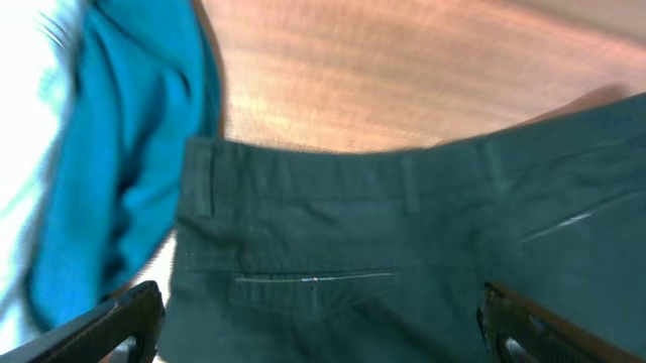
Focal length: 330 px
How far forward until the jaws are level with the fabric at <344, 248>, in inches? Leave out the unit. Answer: 5.8
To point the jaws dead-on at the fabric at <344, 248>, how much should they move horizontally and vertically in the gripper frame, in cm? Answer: right by 1.8, down by 9.5
